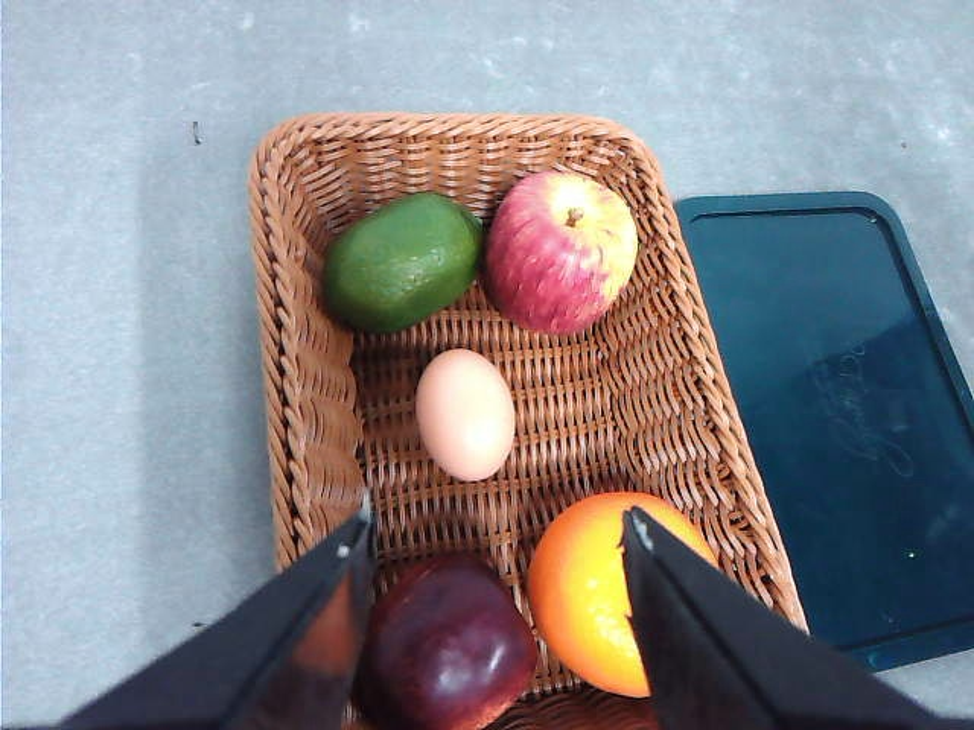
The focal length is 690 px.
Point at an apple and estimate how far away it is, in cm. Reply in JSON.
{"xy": [563, 242], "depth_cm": 30.2}
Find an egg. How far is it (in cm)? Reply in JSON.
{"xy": [464, 406], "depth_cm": 29.8}
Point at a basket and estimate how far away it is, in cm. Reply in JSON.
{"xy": [624, 403], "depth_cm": 34.9}
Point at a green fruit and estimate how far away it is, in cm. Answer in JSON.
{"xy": [404, 262], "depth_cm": 30.1}
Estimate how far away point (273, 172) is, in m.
0.303
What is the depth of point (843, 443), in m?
0.385
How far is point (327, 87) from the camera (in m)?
0.408
